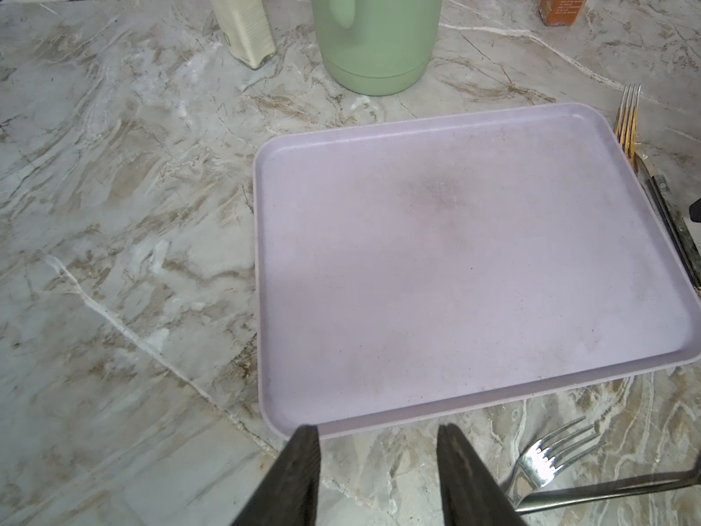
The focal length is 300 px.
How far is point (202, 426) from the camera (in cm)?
22.5
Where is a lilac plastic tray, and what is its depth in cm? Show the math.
Location: (471, 271)
Opposite edges: (258, 292), (667, 239)
Size in the image = √((667 − 258)² + (292 − 239)²) = 412 px
Physical size ≈ 38.9 cm
Distance from the camera = focal length × physical size / size in the image = 300 × 38.9 / 412 = 28.3 cm
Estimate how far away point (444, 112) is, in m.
0.336
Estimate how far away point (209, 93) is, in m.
0.331
